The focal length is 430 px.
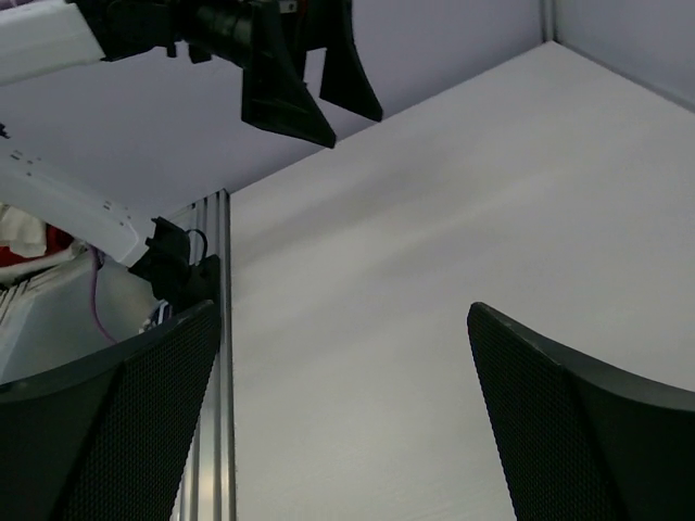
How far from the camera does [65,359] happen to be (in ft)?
2.37

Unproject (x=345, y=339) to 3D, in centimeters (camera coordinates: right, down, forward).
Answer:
(-0.4, 9.9, 53.3)

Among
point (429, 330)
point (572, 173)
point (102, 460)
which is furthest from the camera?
point (572, 173)

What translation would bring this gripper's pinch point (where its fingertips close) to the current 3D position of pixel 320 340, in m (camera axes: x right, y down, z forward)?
(-0.033, 0.085, 0.397)

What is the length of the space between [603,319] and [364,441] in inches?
10.77

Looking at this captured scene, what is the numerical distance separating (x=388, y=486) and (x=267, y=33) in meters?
0.41

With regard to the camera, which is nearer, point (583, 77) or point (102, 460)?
point (102, 460)

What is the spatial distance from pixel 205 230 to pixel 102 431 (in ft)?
2.59

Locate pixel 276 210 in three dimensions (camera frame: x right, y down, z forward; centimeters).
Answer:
(-13.3, -9.2, 78.1)

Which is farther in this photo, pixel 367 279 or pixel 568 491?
pixel 367 279

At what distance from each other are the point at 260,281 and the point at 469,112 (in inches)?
18.45

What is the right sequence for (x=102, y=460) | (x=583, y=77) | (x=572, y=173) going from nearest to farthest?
(x=102, y=460)
(x=572, y=173)
(x=583, y=77)

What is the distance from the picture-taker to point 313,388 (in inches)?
19.86

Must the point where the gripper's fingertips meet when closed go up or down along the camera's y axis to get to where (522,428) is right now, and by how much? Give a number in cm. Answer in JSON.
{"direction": "down", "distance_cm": 2.3}

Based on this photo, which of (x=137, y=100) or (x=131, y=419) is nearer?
(x=131, y=419)

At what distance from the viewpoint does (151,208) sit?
91.3cm

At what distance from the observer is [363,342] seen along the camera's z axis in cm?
51.9

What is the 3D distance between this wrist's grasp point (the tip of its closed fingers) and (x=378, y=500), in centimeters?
32.5

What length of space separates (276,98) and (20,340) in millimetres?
789

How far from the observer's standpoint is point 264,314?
0.62 m

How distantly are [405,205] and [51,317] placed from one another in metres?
0.72

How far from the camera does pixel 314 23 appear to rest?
1.305 feet

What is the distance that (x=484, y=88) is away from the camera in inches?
30.96

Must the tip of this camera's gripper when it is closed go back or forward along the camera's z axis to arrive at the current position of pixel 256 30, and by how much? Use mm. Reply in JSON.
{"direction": "forward", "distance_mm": 188}

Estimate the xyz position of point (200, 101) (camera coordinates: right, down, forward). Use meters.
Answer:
(-0.278, -0.296, 0.789)

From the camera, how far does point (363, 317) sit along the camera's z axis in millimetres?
544

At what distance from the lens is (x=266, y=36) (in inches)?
13.33
